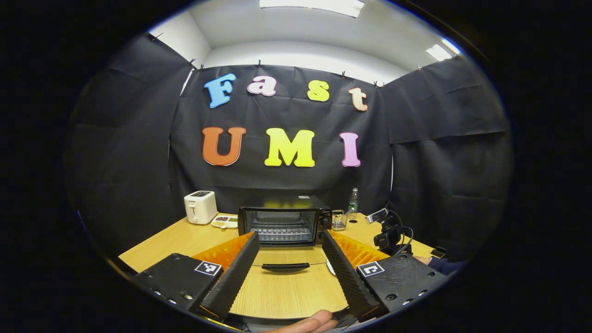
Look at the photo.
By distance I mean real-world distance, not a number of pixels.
Can you estimate how far the spot at (309,273) is from the spot at (302,93)?
120.8 cm

Estimate, in the real 3D scene, the distance from the spot at (228,260) to the spot at (284,119).
101.0 cm

How far would I have to move to get from the spot at (288,178) to the spot at (293,86) in a straight line?
79.9 cm

am i right that the spot at (284,119) is further from camera than the spot at (228,260)
yep

What's the distance from my viewpoint to the spot at (302,93)?
99.8 cm

What distance separates the spot at (340,182) from the camera?
102.1 cm

